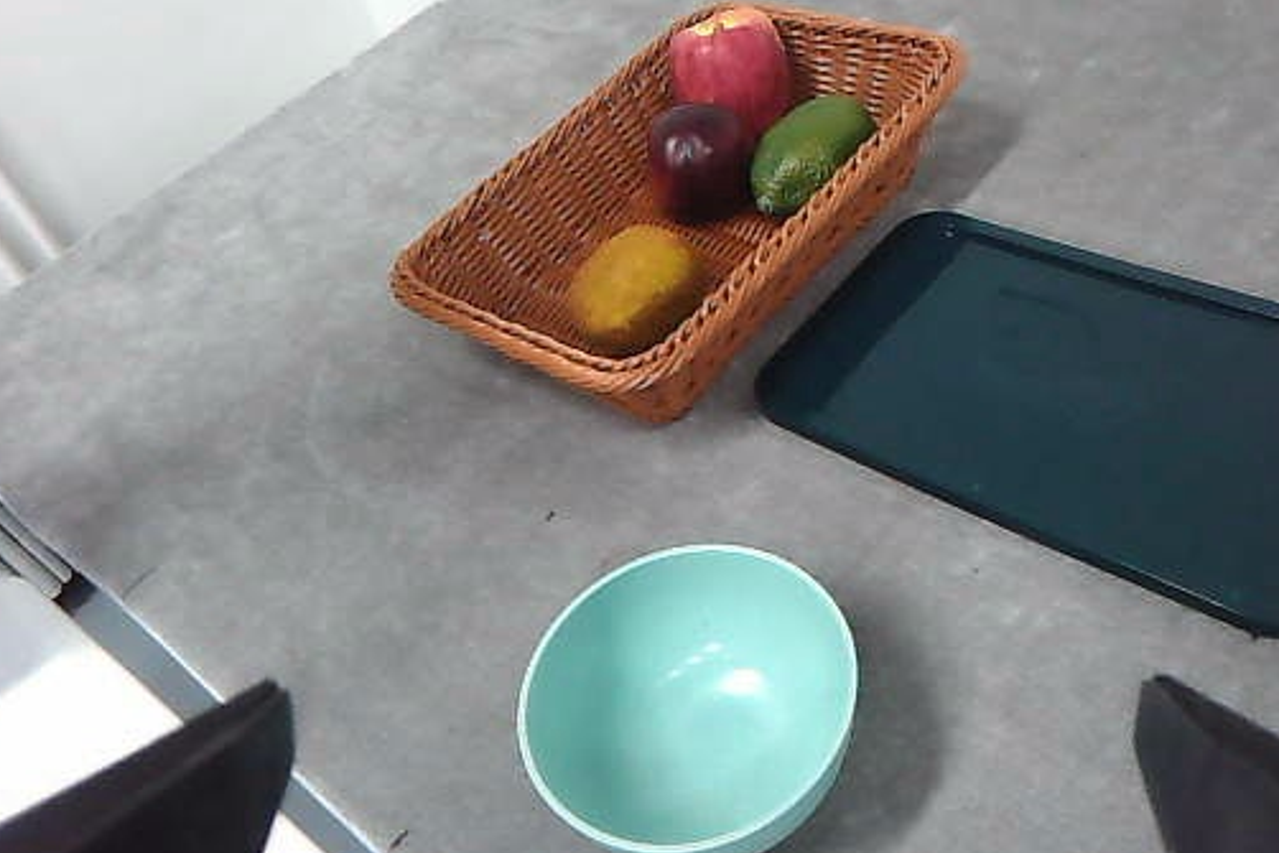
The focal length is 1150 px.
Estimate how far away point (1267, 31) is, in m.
0.663
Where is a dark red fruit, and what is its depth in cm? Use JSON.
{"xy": [696, 154], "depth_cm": 60.2}
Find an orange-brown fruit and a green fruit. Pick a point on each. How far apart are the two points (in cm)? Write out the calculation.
Orange-brown fruit: pixel (633, 281), depth: about 55.1 cm
Green fruit: pixel (808, 148), depth: about 58.9 cm
Difference in the image plane: about 11.4 cm
Depth difference = 58.9 - 55.1 = 3.8 cm
Total distance = sqrt(difference in the image plane^2 + depth difference^2) = sqrt(11.4^2 + 3.8^2) = 12.0 cm
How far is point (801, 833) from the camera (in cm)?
41.0
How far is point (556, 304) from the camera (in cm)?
63.2
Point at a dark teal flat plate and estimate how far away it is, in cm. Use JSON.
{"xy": [1114, 406], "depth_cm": 50.2}
